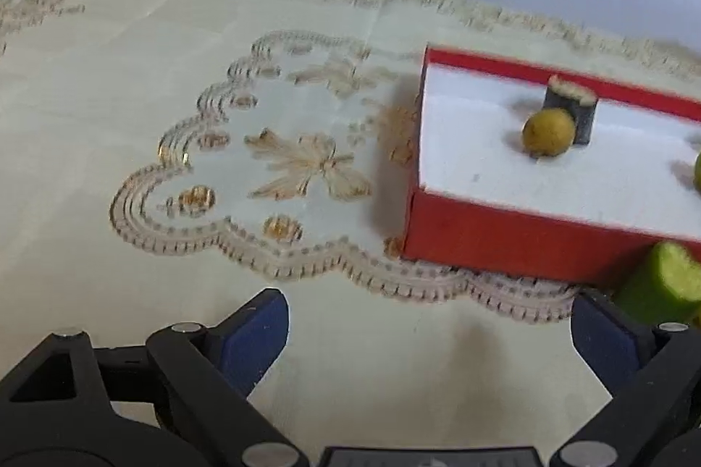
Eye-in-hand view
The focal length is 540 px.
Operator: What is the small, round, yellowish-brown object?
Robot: It looks like a small round fruit.
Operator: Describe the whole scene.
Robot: A table is covered with a cream cloth decorated with gold flowers and a scalloped border. On the right is an open red box with a white interior holding small objects, and a cut green item lies beside it. The dark jaws of a gripper reach in from the bottom of the view.
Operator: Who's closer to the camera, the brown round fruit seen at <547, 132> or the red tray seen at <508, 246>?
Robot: red tray
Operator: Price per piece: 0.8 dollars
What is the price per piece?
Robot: The price is 0.8 dollars per piece.
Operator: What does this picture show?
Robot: A gripper is over a cream embroidered tablecloth, facing a red box with a white inside that holds a few small items.
